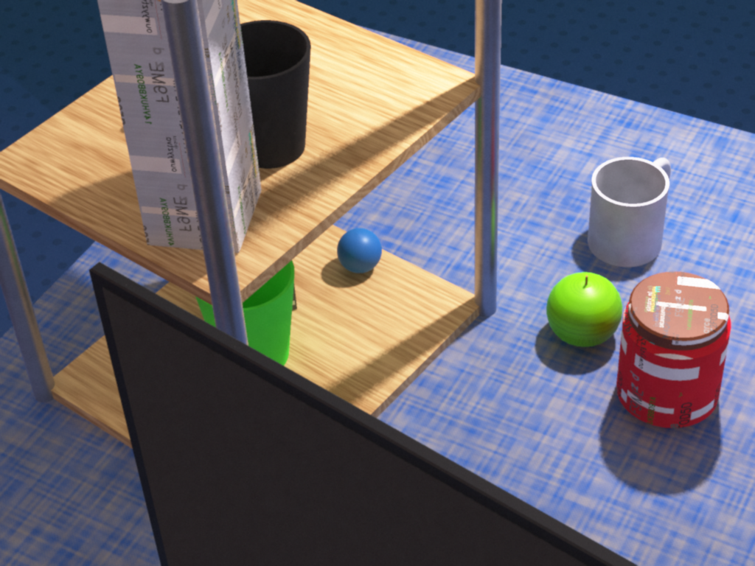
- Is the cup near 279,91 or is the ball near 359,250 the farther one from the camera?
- The ball
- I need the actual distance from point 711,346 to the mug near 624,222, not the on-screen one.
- Around 0.21 m
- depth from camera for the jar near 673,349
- Around 1.22 m
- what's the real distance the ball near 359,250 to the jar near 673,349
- Around 0.32 m
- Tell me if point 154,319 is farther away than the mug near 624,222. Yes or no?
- No
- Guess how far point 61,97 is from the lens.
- Around 3.09 m
